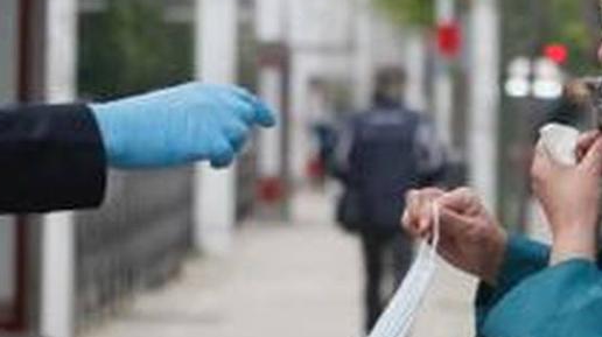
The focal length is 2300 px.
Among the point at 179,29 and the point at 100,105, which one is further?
the point at 179,29

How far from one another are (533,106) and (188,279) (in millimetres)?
3851

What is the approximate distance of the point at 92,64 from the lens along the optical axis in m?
46.9

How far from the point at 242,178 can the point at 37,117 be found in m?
30.8

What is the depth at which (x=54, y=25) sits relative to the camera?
42.1 feet

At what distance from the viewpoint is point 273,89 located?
113ft

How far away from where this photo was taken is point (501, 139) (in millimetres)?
24868

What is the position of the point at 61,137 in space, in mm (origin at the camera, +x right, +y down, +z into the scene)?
(-244, -32, 2338)

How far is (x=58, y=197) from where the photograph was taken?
7.72 feet

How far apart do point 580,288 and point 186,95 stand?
69cm

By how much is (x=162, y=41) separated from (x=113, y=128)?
1859 inches

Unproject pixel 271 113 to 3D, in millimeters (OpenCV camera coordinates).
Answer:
(-33, -60, 2531)

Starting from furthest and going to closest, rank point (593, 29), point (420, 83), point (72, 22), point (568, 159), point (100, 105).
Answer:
point (420, 83), point (72, 22), point (593, 29), point (568, 159), point (100, 105)

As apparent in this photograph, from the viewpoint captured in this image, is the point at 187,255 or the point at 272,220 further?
the point at 272,220

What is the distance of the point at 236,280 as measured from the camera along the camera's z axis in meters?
23.0

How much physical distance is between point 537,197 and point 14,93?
5.67 metres

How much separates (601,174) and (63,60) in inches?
416

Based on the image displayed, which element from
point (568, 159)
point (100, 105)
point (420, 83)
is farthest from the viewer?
point (420, 83)

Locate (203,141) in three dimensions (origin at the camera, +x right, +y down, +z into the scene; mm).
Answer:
(-99, -27, 2344)

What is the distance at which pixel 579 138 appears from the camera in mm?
3054

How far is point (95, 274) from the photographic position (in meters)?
17.0

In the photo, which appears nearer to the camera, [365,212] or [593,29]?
[593,29]

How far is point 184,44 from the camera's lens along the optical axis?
48.9 m
